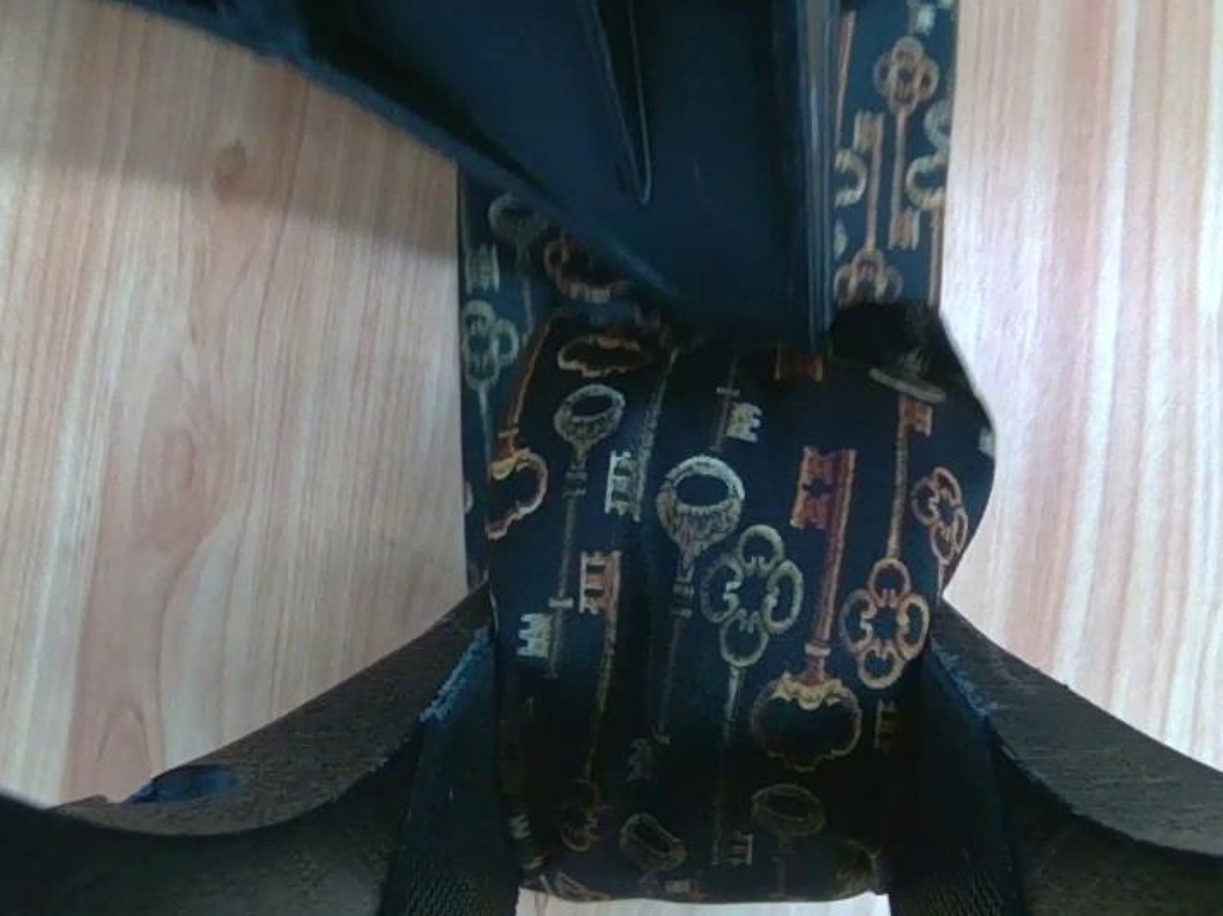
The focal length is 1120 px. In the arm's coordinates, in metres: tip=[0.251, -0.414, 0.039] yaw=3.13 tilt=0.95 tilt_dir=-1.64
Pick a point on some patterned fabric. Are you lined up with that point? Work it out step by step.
Patterned fabric: pixel (725, 490)
Spot straight below the gripper: (708, 585)
Gap right in the picture ≈ -0.001 m
Gap up in the picture ≈ 0.012 m
Picture right, in the arm's axes = (cos(yaw), sin(yaw)) = (cos(3.13), sin(3.13)) = (-1.000, 0.012)
Picture up, in the arm's axes = (-sin(yaw), cos(yaw)) = (-0.012, -1.000)
Move = gap right × picture right + gap up × picture up = -0.001 × (-1.000, 0.012) + 0.012 × (-0.012, -1.000) = (0.001, -0.012) m
Target = tip + move = (0.251, -0.414) + (0.001, -0.012) = (0.252, -0.426) m
Distance to move = √(0.001² + (-0.012)²) = 0.012 m
Lined up (within 0.02 m)? 0.012 < 0.02, so yes
